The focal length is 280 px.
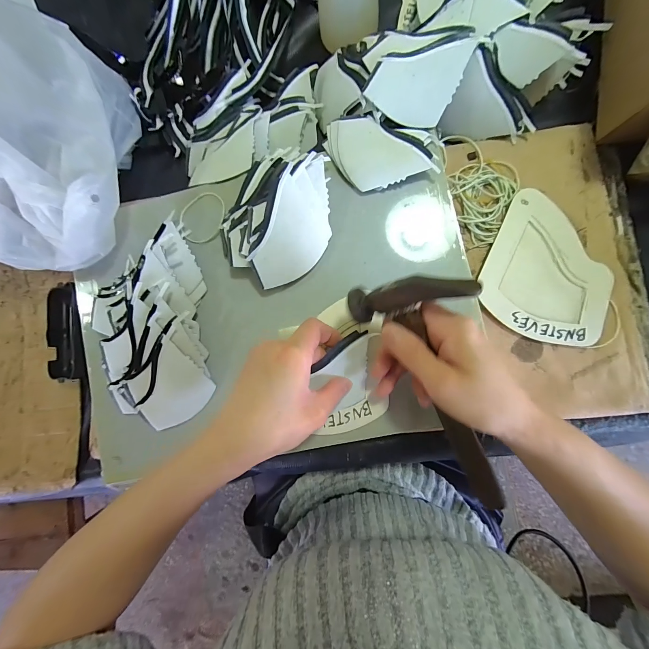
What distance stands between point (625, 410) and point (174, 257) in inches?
17.88

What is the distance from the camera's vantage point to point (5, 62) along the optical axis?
0.253m

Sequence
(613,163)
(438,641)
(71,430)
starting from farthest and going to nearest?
(71,430), (613,163), (438,641)

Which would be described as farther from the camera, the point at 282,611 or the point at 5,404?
the point at 5,404

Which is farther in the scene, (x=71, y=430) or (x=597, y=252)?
(x=71, y=430)

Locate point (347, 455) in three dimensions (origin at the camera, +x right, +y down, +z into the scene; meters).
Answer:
(0.025, 0.138, 0.301)

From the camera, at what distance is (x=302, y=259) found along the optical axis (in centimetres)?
27.3

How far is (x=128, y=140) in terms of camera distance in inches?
13.22

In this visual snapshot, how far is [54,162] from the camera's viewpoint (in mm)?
257

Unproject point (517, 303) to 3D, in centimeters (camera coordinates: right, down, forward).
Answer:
(18.9, -2.0, 27.9)

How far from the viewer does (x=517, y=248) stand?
277mm

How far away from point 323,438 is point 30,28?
464 mm

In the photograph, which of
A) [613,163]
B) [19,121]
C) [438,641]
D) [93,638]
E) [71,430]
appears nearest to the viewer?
[438,641]

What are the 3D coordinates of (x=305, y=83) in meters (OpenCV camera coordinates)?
(-0.021, -0.263, 0.310)

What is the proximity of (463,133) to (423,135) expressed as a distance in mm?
57

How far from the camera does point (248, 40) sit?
32.4cm

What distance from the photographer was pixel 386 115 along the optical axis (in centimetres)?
27.6

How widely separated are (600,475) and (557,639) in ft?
0.310

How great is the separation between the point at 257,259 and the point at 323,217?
7.5 centimetres

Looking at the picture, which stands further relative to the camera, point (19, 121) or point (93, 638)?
point (19, 121)

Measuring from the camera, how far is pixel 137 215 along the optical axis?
31.1cm

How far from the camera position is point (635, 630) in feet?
0.650

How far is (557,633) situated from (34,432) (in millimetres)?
523
